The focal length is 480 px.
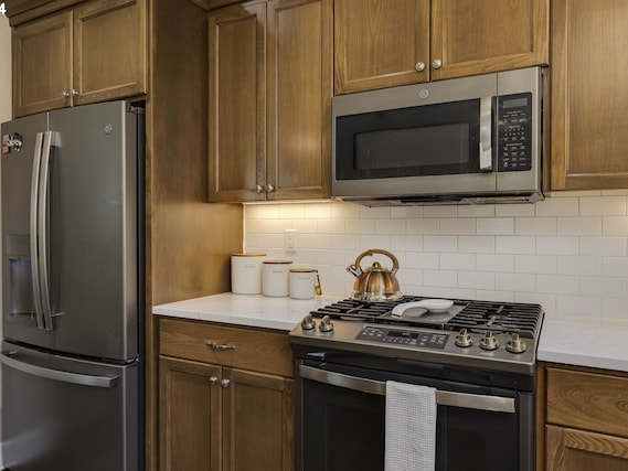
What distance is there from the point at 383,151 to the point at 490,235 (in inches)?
24.0

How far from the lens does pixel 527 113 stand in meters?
1.62

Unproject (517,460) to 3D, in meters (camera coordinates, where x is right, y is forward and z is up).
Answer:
(0.56, 1.33, -0.63)

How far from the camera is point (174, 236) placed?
2142mm

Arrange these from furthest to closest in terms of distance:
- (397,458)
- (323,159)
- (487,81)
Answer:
1. (323,159)
2. (487,81)
3. (397,458)

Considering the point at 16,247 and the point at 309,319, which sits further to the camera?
the point at 16,247

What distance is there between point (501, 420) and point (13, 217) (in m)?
2.29

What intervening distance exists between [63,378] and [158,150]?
3.53ft

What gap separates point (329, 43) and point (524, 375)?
1.47m

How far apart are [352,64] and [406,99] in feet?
1.00

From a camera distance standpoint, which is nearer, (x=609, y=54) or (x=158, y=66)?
(x=609, y=54)

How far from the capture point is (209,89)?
90.8 inches

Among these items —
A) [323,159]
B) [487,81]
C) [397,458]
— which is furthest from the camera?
[323,159]

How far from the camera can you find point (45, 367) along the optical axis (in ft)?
7.06

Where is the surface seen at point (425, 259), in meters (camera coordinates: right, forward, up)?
(0.51, 2.19, -0.11)

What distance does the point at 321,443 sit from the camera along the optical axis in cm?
164

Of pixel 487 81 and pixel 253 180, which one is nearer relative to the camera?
pixel 487 81

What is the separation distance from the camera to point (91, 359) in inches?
81.8

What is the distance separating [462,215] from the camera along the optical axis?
2099mm

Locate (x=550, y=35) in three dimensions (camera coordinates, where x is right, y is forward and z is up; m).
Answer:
(0.80, 1.63, 0.68)

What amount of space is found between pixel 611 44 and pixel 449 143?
582mm

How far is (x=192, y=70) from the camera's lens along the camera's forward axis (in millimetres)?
2232

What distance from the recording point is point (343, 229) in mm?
2363
